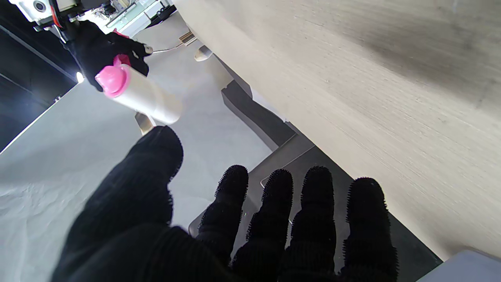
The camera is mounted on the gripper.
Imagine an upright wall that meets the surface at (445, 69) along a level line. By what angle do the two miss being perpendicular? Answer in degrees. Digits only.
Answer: 0
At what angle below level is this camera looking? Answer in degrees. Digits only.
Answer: 3
